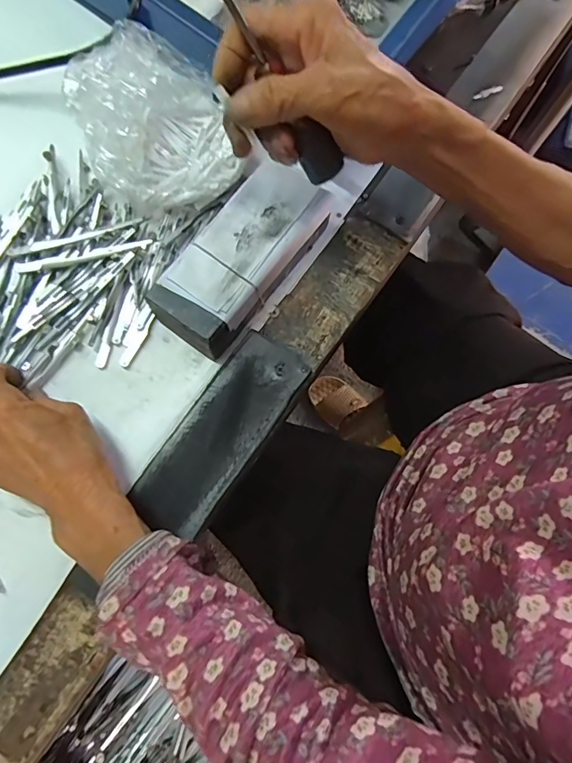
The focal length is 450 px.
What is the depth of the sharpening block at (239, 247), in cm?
34.7
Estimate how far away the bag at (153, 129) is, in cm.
35.7
